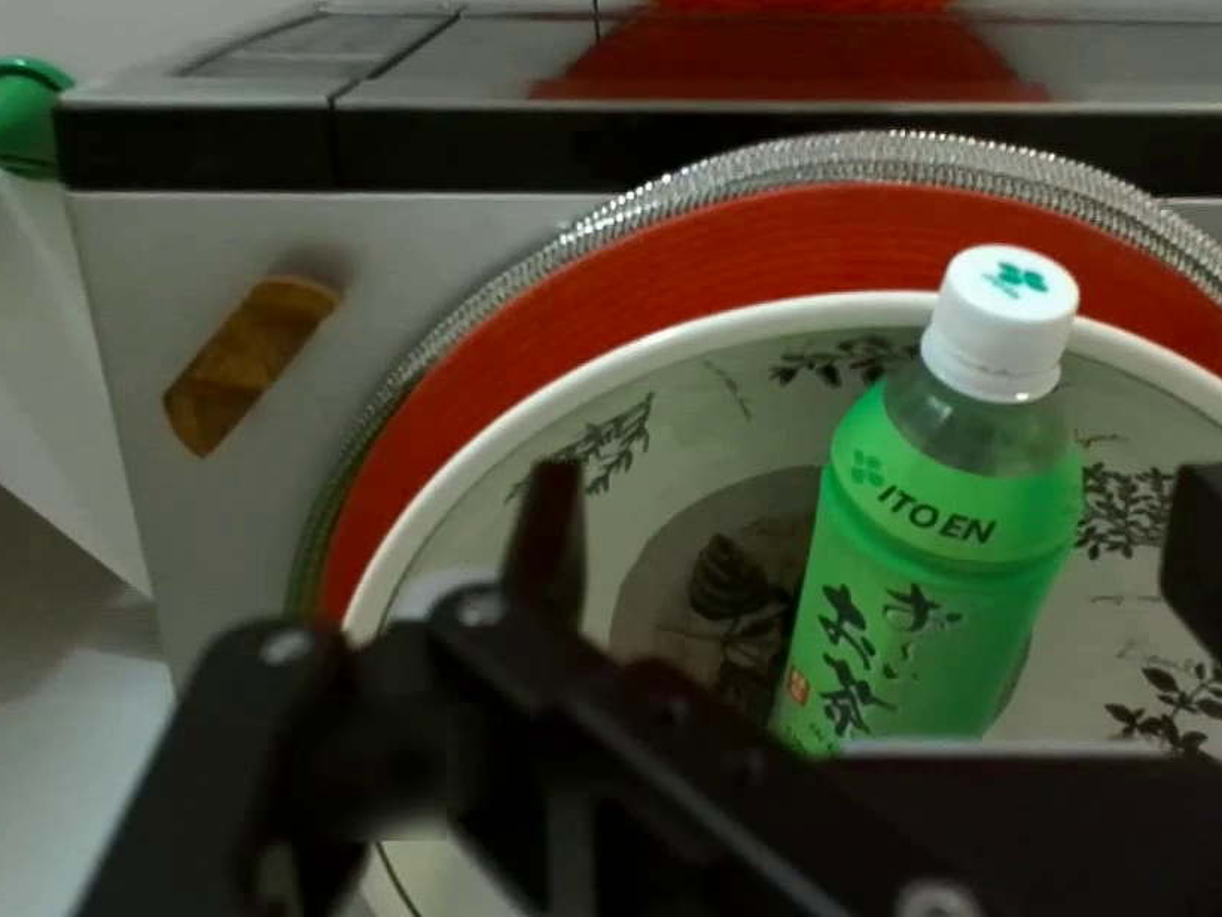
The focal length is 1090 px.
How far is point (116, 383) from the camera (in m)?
0.37
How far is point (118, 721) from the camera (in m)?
0.75
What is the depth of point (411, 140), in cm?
33.8
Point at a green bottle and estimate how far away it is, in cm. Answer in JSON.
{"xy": [941, 560], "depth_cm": 25.3}
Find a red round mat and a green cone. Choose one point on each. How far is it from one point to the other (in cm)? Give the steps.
Red round mat: at (675, 246), depth: about 32.8 cm
Green cone: at (15, 119), depth: about 59.3 cm
Difference across the image: about 37.3 cm
Depth difference = 59.3 - 32.8 = 26.5 cm
Total distance = sqrt(difference across the image^2 + depth difference^2) = sqrt(37.3^2 + 26.5^2) = 45.8 cm
